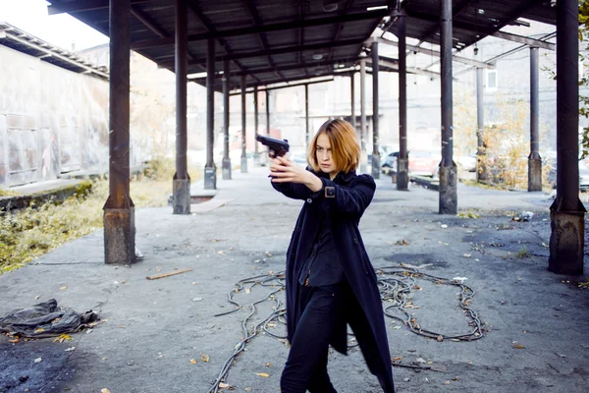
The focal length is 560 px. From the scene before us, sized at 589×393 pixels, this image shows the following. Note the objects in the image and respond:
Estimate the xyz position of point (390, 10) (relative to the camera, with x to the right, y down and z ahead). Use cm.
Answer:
(284, -552, 1659)

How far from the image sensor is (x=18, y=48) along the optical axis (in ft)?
53.1

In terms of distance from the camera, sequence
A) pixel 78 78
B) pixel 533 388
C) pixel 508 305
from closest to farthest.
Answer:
pixel 533 388
pixel 508 305
pixel 78 78

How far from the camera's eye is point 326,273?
2.69m

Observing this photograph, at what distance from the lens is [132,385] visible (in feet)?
11.9

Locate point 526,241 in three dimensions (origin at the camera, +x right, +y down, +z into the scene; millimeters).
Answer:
(3617, 696, 8719)

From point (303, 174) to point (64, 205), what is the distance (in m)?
13.2

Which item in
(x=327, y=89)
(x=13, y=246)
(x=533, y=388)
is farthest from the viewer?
(x=327, y=89)

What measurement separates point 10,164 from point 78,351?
12.5 m

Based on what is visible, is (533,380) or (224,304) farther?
(224,304)

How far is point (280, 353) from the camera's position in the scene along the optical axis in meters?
4.18

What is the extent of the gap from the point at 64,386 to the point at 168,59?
17.2 metres

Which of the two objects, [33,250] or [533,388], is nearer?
[533,388]

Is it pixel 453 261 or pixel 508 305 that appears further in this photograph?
pixel 453 261

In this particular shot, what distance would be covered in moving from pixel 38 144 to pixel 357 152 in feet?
54.4

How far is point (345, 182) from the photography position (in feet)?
9.38

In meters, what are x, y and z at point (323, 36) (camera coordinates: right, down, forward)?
(1.10, -6.04, 21.20)

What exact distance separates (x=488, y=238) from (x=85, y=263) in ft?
20.1

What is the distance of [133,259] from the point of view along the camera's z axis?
756 centimetres

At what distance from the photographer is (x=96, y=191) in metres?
17.1

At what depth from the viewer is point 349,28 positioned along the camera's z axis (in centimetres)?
1997

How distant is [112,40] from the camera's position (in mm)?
7305

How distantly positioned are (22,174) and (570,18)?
14.5 metres
